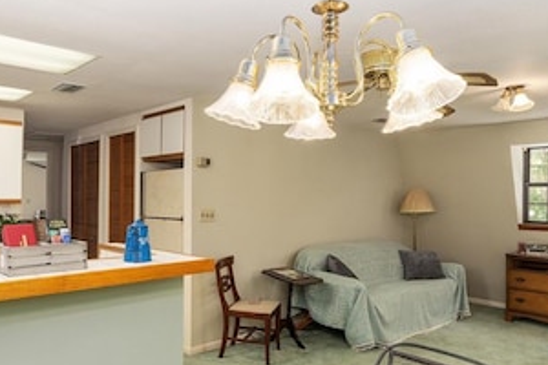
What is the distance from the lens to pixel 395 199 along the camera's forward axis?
6.96 meters

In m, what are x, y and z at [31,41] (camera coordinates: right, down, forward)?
(-1.49, -0.86, 2.68)

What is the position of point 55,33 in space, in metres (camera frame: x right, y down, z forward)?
(-1.28, -0.87, 2.58)

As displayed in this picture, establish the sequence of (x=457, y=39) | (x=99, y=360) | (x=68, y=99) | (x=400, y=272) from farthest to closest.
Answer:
(x=400, y=272)
(x=68, y=99)
(x=457, y=39)
(x=99, y=360)

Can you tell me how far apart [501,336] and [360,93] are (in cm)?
445

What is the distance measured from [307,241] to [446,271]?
1.79 metres

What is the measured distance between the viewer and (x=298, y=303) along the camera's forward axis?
16.4 ft

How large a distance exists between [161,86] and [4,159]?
1969mm

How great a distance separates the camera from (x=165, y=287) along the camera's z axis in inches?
100

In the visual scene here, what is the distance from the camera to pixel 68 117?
5.23 m

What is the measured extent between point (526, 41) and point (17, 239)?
312 centimetres

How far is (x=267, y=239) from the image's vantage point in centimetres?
503

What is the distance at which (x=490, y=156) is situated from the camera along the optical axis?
20.9ft

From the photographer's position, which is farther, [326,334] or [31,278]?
[326,334]

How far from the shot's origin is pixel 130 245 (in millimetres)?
2452

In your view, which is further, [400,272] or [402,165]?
[402,165]

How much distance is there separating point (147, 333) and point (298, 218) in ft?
10.3

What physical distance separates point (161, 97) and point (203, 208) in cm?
113

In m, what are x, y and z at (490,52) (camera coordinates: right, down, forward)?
(1.37, -0.84, 3.19)

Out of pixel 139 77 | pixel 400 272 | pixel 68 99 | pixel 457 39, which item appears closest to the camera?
pixel 457 39

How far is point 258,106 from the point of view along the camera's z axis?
143cm

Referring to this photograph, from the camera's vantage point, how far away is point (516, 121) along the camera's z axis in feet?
20.0
